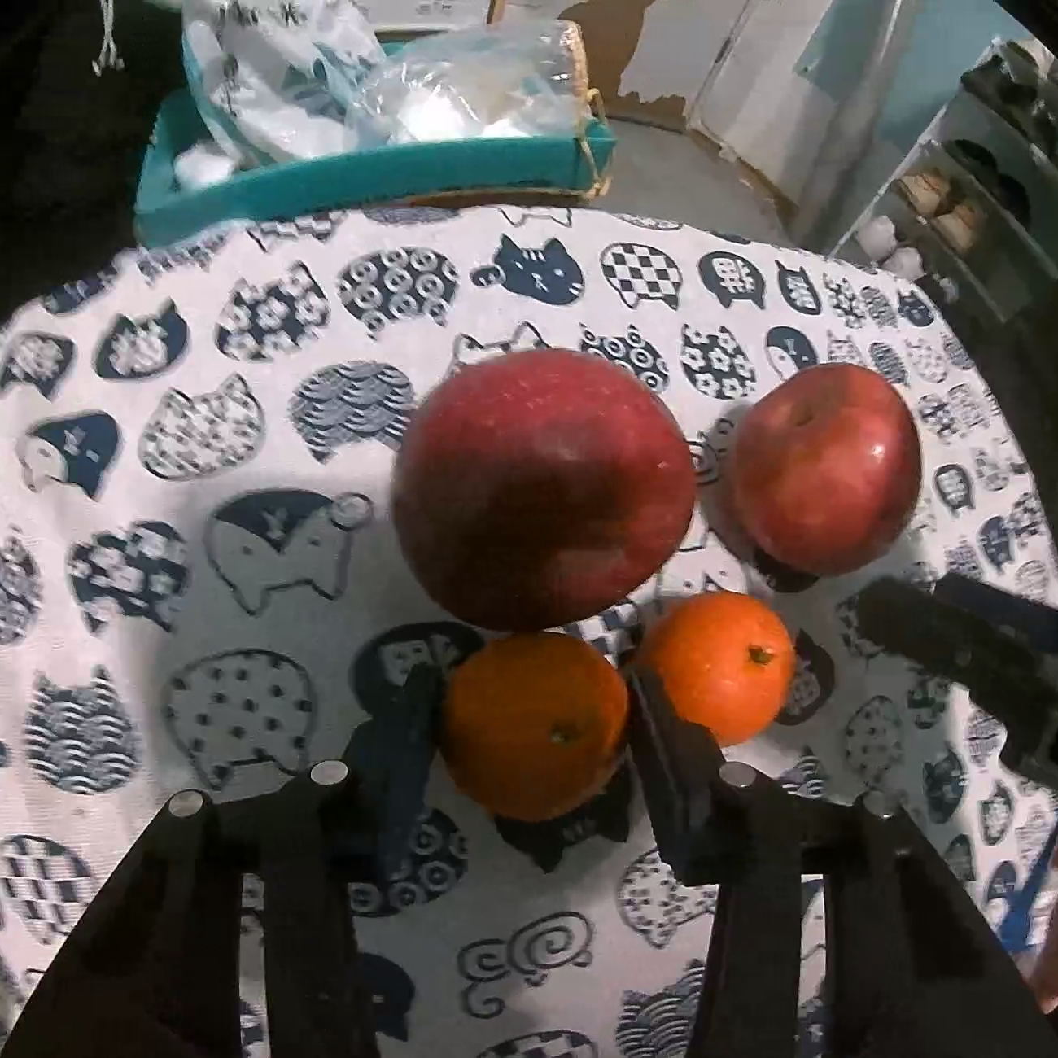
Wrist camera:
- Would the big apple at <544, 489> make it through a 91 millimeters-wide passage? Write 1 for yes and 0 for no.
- 1
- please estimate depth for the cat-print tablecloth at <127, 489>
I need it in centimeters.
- approx. 11.4 centimeters
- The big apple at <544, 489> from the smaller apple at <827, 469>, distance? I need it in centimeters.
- approx. 8.9 centimeters
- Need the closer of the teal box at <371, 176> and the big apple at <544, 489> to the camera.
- the big apple
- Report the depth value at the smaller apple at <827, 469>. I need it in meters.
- approx. 0.123 meters
